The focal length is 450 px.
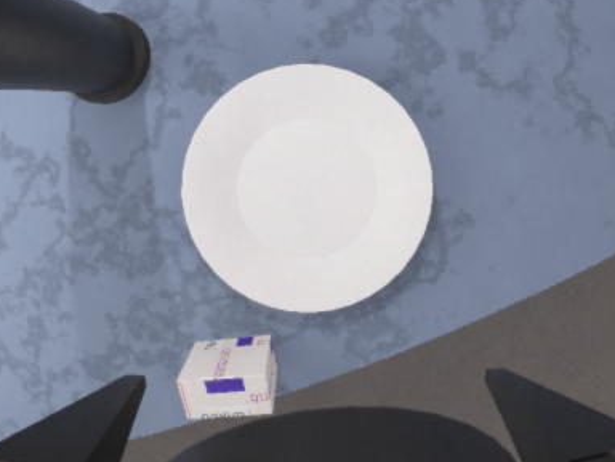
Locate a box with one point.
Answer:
(229, 377)

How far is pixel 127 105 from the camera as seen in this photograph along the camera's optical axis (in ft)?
1.310

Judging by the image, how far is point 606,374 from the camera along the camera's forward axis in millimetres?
1201

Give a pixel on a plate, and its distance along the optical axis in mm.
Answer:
(306, 188), 416 mm

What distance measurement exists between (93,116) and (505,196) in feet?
1.375

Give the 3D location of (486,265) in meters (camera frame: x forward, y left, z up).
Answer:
(0.439, -0.185, -0.034)

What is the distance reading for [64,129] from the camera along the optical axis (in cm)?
40.3

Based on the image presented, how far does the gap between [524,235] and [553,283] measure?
0.071 m

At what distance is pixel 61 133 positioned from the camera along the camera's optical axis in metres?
0.403

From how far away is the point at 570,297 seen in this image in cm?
113.7

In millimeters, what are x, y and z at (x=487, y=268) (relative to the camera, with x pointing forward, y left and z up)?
(440, -188, -37)

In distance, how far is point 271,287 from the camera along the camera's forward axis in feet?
1.396

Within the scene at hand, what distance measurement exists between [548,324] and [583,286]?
155mm

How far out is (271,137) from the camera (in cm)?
40.5

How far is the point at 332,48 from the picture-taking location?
0.391m

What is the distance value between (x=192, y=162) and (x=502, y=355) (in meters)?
1.104
